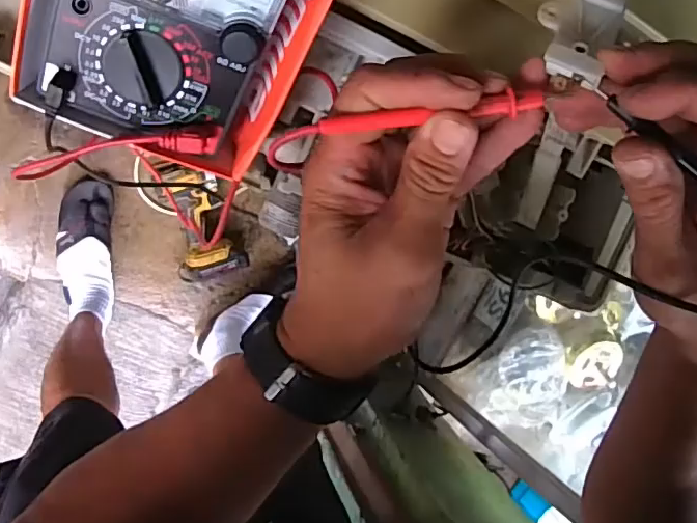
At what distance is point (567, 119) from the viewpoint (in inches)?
9.84

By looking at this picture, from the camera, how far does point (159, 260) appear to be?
3.985 feet

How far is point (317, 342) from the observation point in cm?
27.0

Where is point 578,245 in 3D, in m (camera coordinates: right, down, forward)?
(0.149, -0.006, 0.396)

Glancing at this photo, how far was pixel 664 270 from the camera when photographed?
9.29 inches

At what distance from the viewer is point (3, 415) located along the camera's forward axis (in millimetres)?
1302

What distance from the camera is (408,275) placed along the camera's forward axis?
24.8cm

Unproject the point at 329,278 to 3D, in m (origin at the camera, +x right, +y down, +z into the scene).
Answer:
(-0.008, 0.007, 0.256)

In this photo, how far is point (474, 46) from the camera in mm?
315

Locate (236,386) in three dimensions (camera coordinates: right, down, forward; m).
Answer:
(-0.051, 0.059, 0.292)

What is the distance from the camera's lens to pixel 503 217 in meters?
0.383

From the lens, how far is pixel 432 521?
2.608 ft
